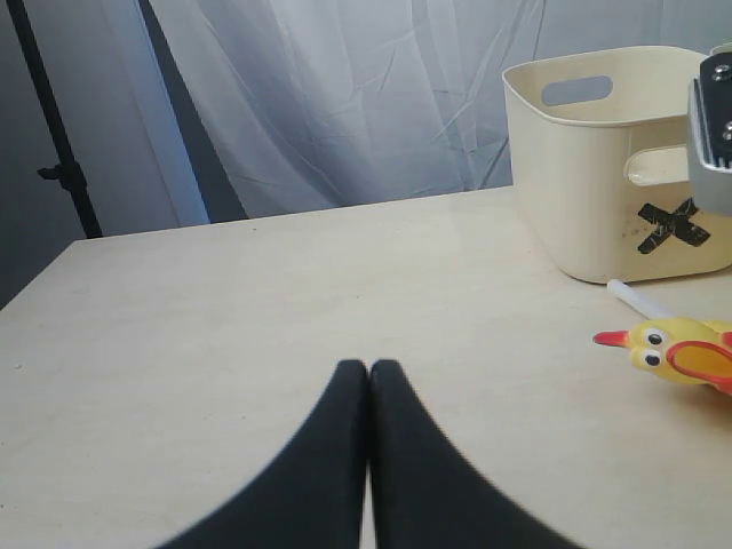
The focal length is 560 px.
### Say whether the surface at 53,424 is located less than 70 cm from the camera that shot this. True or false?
true

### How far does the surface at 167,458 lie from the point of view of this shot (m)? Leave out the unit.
0.375

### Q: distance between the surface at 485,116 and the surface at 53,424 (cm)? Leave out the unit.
63.4

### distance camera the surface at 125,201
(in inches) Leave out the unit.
40.4

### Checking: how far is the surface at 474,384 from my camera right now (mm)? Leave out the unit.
392

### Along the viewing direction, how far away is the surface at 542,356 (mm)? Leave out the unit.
407

